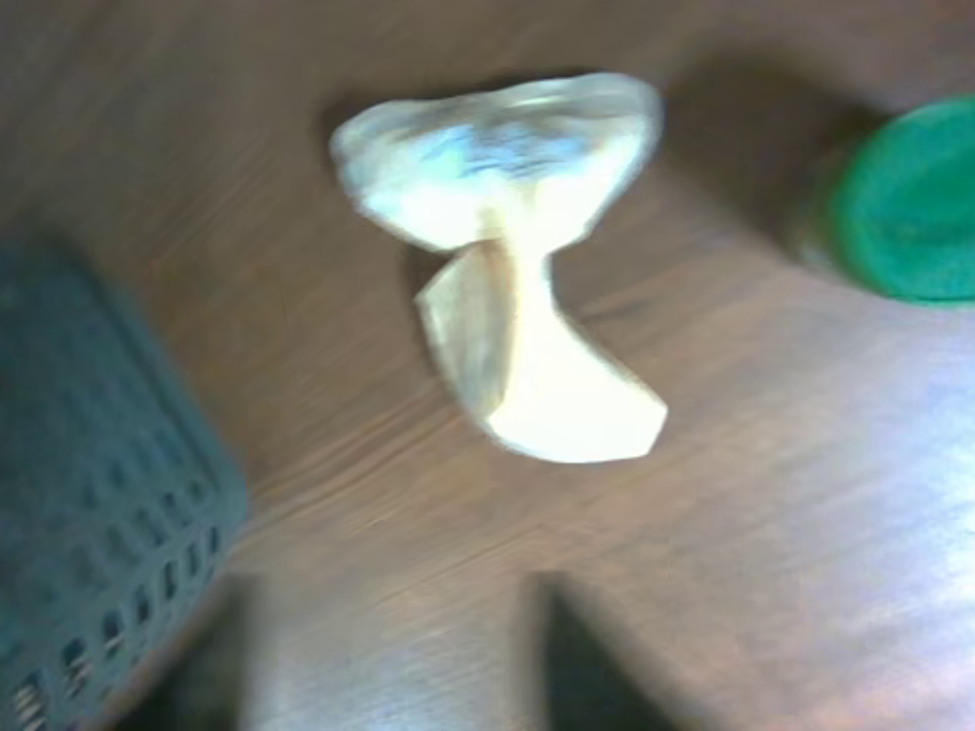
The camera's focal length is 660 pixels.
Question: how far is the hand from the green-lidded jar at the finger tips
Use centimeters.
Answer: 22.2 cm

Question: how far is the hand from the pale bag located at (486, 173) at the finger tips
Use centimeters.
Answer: 20.2 cm

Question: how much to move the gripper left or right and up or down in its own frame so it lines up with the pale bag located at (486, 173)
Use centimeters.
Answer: right by 3.2 cm; up by 3.1 cm

